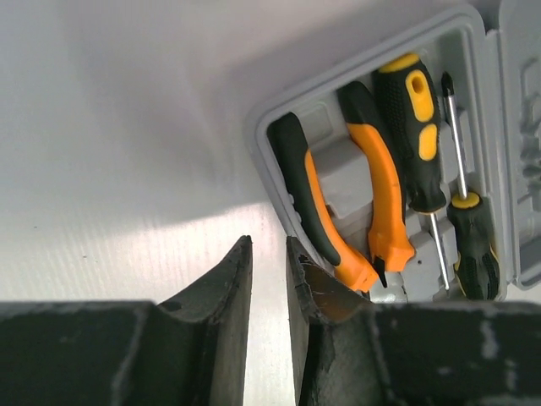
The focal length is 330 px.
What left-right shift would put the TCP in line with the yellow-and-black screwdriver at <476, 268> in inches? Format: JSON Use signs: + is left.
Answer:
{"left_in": -5.1}
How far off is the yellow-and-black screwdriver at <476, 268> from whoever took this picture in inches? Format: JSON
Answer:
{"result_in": 8.1}
